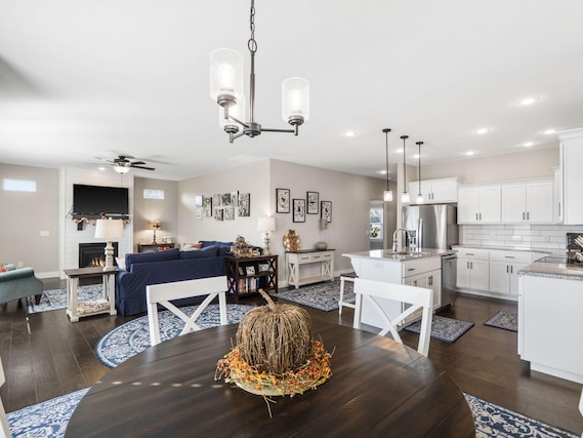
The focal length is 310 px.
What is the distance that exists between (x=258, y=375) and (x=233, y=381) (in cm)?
12

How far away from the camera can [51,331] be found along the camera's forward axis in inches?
148

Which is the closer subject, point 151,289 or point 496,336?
point 151,289

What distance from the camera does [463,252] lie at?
5.81m

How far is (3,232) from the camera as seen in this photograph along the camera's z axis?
22.6ft

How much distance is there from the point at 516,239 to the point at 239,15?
608cm

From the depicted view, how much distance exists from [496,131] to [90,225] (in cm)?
882

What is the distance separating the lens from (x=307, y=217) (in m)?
7.00

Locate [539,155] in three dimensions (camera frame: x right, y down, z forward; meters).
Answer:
(4.39, -1.12, 5.45)

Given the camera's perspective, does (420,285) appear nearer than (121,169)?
Yes

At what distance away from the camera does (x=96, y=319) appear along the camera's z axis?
167 inches

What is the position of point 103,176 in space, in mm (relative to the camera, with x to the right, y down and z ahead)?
(-4854, -1088, 8000)

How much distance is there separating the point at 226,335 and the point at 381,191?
8.36 meters

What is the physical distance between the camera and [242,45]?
235 centimetres

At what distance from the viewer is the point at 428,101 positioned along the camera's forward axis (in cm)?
340

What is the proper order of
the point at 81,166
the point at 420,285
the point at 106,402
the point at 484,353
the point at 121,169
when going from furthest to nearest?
the point at 81,166 > the point at 121,169 > the point at 420,285 > the point at 484,353 > the point at 106,402

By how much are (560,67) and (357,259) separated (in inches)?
110

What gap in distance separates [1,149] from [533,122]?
862 centimetres

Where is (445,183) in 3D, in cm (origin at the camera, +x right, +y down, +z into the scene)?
(312, -73, 626)

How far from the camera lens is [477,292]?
5666 millimetres

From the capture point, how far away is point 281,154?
6.02 metres

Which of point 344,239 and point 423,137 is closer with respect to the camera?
point 423,137

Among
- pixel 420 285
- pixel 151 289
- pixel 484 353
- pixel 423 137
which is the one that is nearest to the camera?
pixel 151 289
